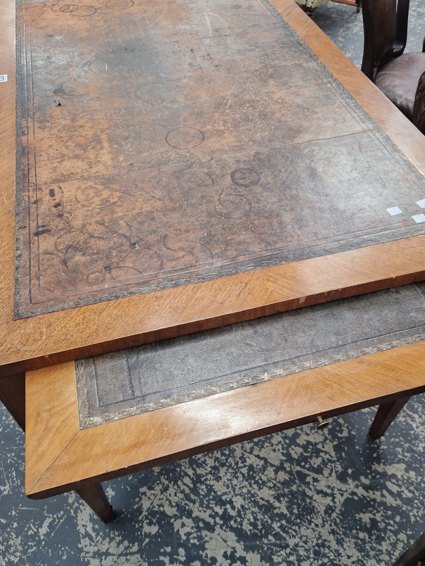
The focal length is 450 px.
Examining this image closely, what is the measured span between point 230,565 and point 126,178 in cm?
100

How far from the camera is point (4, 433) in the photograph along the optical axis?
1370 millimetres

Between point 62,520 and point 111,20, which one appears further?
point 111,20

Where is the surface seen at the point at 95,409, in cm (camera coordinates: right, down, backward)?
(-20, 22, -78)

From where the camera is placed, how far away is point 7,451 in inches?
52.3

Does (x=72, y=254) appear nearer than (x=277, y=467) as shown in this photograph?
Yes

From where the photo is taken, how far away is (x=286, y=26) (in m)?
1.67

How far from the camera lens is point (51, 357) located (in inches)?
32.6

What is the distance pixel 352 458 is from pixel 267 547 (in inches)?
13.8

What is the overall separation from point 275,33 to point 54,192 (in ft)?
3.45

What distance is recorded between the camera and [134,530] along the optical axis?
1.18 m

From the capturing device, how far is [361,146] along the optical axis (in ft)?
3.97

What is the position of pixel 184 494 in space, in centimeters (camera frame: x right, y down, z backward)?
(-8, 58, -124)

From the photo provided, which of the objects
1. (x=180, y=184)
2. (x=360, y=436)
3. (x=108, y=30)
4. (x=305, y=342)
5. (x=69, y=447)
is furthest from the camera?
(x=108, y=30)

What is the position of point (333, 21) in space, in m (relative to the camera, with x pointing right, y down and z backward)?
(0.85, -1.83, -3.15)

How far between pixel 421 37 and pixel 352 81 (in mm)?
2089

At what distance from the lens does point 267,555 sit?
3.71 ft

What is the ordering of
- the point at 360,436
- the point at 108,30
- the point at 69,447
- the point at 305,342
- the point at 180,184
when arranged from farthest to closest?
the point at 108,30
the point at 360,436
the point at 180,184
the point at 305,342
the point at 69,447

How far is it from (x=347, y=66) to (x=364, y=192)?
630 millimetres

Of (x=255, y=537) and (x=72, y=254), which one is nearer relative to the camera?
(x=72, y=254)

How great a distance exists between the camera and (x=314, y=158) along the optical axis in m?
1.18

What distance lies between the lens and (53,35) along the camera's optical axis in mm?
1618

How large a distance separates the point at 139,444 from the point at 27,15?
171 centimetres
